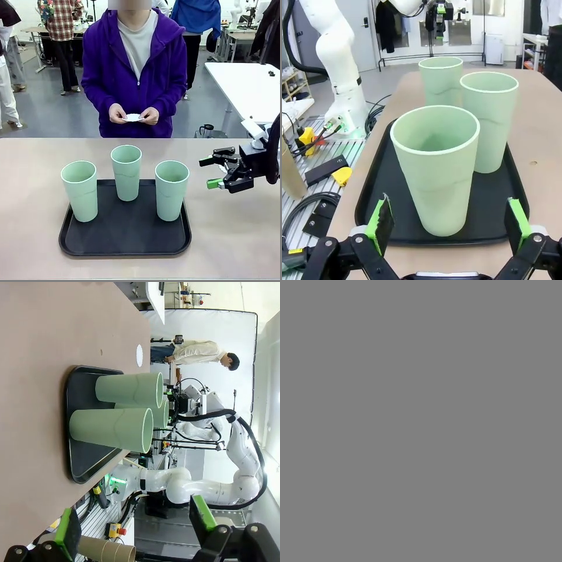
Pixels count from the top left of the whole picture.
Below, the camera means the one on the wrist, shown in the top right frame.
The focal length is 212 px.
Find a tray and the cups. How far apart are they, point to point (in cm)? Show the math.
Tray: pixel (374, 193), depth ≈ 33.7 cm
Cups: pixel (437, 169), depth ≈ 18.3 cm
Gap across the image ≈ 12.7 cm
Depth gap = 33.7 − 18.3 = 15.4 cm
Total distance = √(gap across the image² + depth gap²) = √(12.7² + 15.4²) = 20.0 cm
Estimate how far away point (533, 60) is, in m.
2.77
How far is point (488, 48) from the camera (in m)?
3.49
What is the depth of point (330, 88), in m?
3.39
